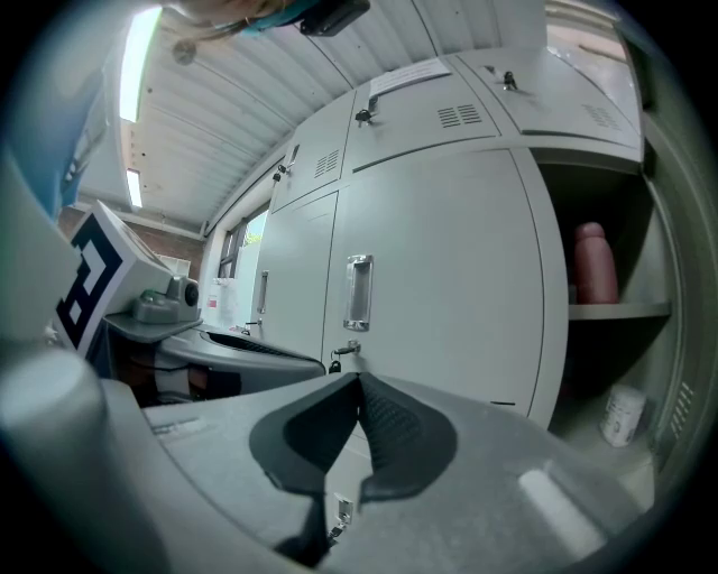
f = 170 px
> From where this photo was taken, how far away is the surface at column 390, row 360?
It's 20.4 cm away.
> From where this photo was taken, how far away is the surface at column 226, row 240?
It's 298.1 cm away.
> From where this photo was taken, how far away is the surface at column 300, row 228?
It's 34.8 cm away.
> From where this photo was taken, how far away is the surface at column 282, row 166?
It's 42.0 cm away.
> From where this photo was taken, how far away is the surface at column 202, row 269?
It's 288.9 cm away.
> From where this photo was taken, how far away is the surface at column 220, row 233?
It's 288.1 cm away.
